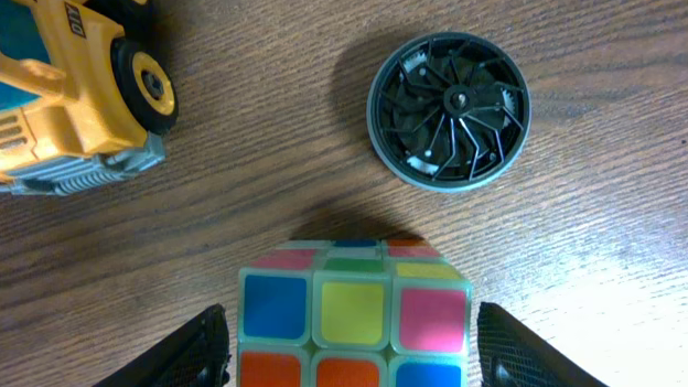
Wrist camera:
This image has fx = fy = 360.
How far is point x=322, y=356 from me, looking through this camera? Tell me briefly.

Estimated at 3.3 in.

How far do you reckon point x=529, y=307 is from point x=312, y=248? Tell me briefly.

Roughly 3.4 in in a straight line.

From the camera, how far is point x=312, y=248? Answer in a sentence.

It's roughly 4.7 in from the lens.

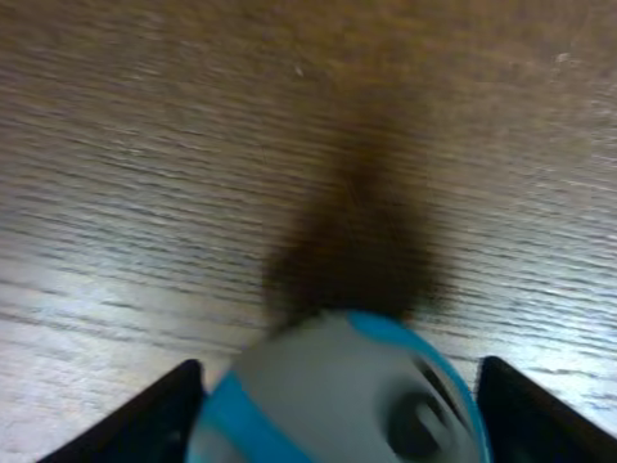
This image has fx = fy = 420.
How far is point x=499, y=324 from me, looking through this camera? Tell me briefly.

Estimated at 4.2 in.

How far do you reckon point x=546, y=58 is from point x=499, y=324? Tell me briefly.

Roughly 2.6 in in a straight line.

From the camera, how far is point x=490, y=190? Answer in a sentence.

It's roughly 3.7 in from the lens.

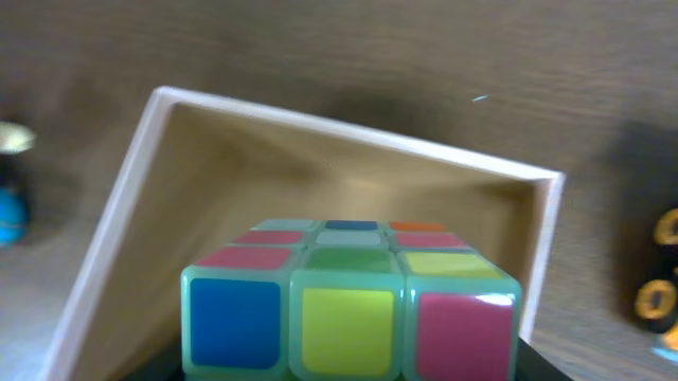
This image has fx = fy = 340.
How far is point x=620, y=65 from me, looking through this camera? Tell me briefly.

Estimated at 9.1 in.

How far do you reckon point x=605, y=347 is from point x=21, y=204? Tell me briefly.

Roughly 17.4 in in a straight line.

From the camera, how far is point x=565, y=331? Answer in a sentence.

It's roughly 8.1 in from the lens.

